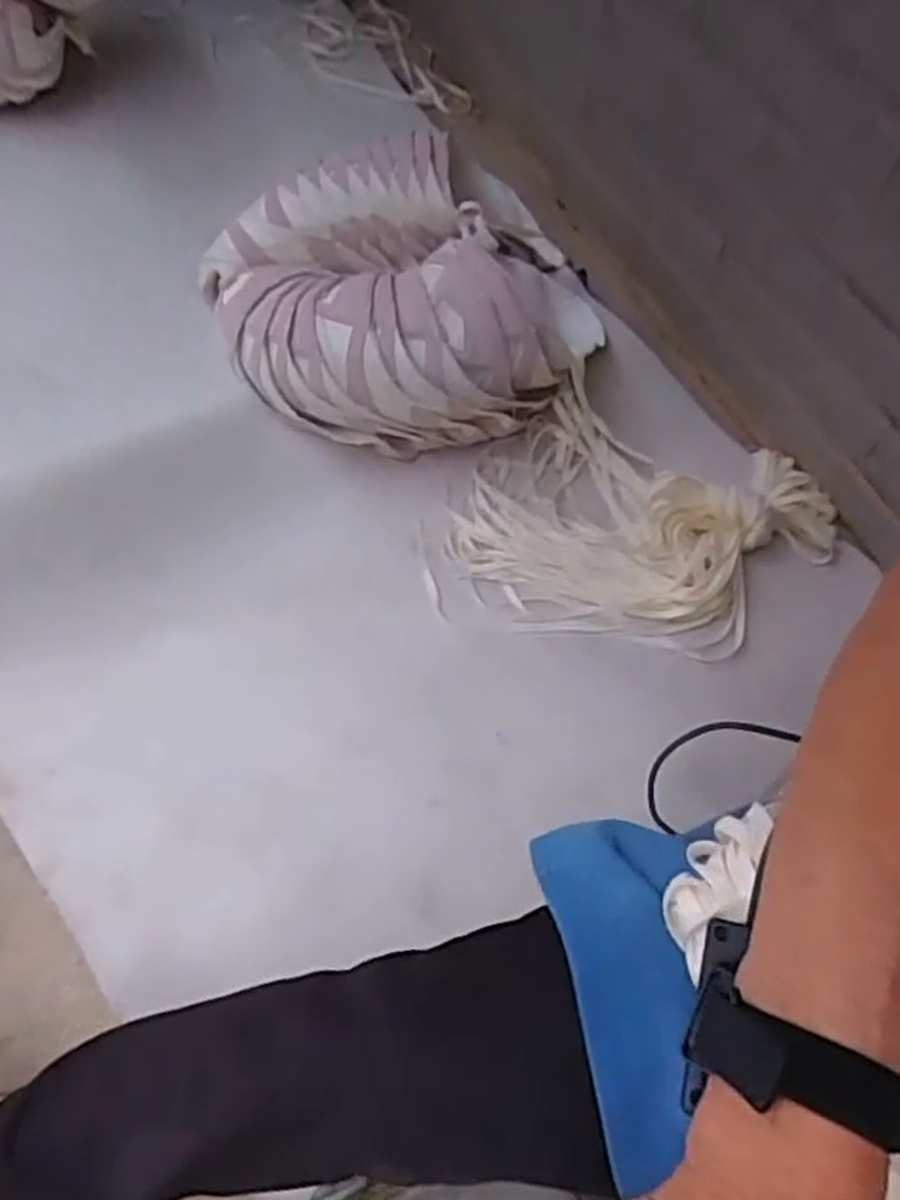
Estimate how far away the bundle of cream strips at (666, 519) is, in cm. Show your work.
Opposite edges: (526, 428), (833, 558)
Real span ~ 31.6 cm
Span in pixels = sqrt((833 - 526)**2 + (558 - 428)**2) = 333 px
Focal length ~ 890 px
Depth = focal length * real span / span in pixels = 890 * 31.6 / 333 = 84.5 cm
